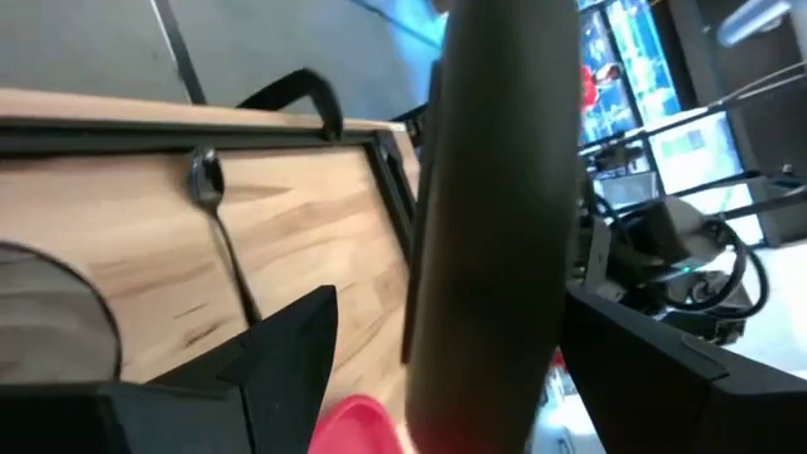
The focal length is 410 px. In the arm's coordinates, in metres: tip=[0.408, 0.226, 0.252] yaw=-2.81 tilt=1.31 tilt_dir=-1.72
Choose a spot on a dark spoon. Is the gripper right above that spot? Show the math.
Dark spoon: at (206, 175)
Going straight down, the gripper lands at: (8, 427)
Gap right in the picture ~ 0.027 m
Gap up in the picture ~ 0.199 m
Picture right, in the arm's axes = (cos(yaw), sin(yaw)) = (cos(-2.81), sin(-2.81)) = (-0.946, -0.326)
Picture up, in the arm's axes = (-sin(yaw), cos(yaw)) = (0.326, -0.946)
Move = gap right * picture right + gap up * picture up = 0.027 * (-0.946, -0.326) + 0.199 * (0.326, -0.946) = (0.039, -0.197) m
Goal = tip + move = (0.408, 0.226) + (0.039, -0.197) = (0.447, 0.029) m
Length of the move = sqrt(0.039**2 + (-0.197)**2) = 0.201 m
Lined up (within 0.02 m)? 0.201 >= 0.02, so no
